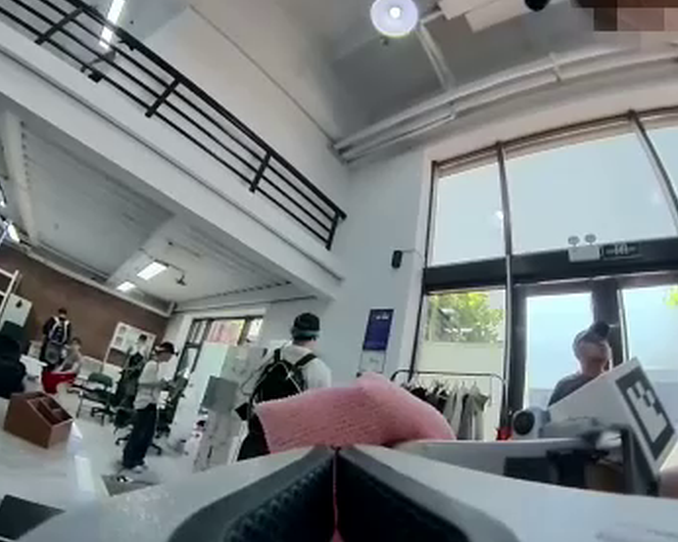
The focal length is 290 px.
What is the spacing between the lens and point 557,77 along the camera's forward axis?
276.1 cm

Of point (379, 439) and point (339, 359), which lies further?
point (339, 359)

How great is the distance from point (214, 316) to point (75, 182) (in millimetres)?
3280

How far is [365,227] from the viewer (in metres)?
4.003

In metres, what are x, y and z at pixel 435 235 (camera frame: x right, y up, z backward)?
(1.201, 0.450, -3.604)

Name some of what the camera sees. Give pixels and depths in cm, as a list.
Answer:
- cloth (343,411): 13.5 cm

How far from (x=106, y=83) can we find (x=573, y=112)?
4.978 metres

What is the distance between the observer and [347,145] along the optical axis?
460.6cm

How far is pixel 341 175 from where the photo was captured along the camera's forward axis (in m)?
4.691

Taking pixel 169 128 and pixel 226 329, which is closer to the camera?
pixel 169 128

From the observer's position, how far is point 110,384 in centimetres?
419.2

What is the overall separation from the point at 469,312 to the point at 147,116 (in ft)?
12.100

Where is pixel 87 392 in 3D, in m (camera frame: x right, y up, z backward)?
(-4.377, -2.013, -3.917)

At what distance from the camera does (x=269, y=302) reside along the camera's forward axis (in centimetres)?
447.8

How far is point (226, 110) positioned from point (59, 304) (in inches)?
197.99

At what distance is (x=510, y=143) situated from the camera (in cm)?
351.1

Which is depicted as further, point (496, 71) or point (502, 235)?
point (496, 71)

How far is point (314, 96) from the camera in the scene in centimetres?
415.0
